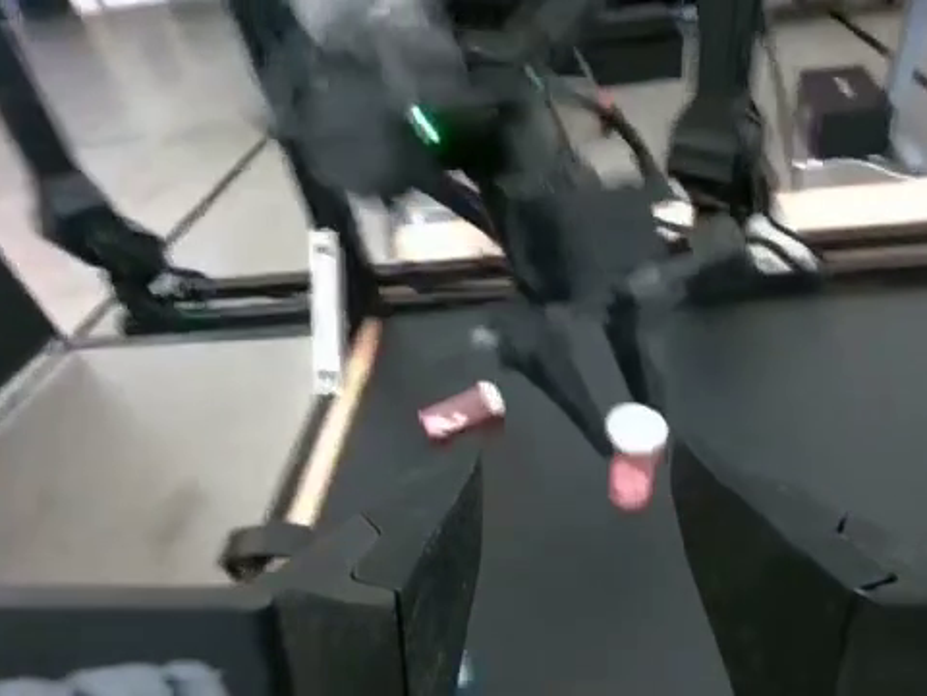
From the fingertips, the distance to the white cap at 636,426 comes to 8 inches.
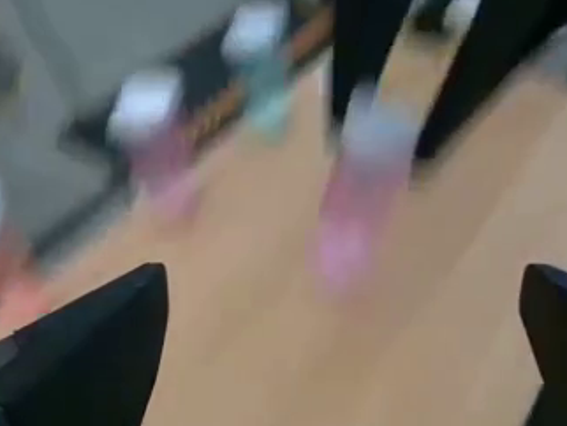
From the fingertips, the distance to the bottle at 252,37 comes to 8 inches.
